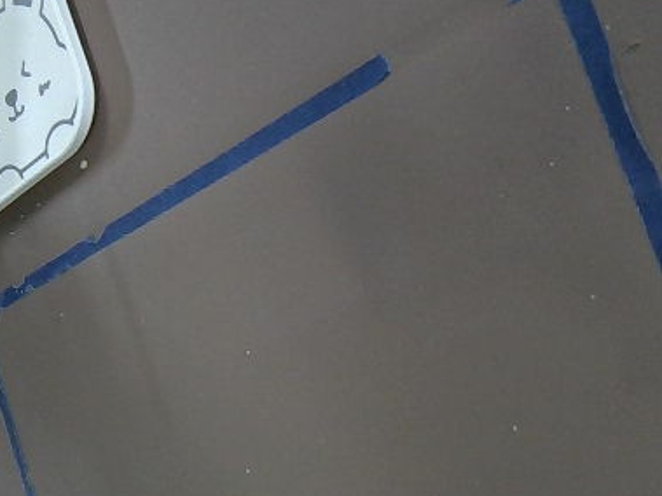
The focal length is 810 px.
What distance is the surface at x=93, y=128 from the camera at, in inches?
Estimated at 16.3 inches.

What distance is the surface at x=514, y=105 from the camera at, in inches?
Estimated at 11.1 inches.

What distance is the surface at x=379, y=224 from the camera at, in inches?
Estimated at 12.5 inches.

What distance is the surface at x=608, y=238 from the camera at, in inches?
Estimated at 10.5 inches.

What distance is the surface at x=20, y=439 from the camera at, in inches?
Estimated at 18.9 inches.

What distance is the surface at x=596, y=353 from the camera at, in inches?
Estimated at 10.7 inches.

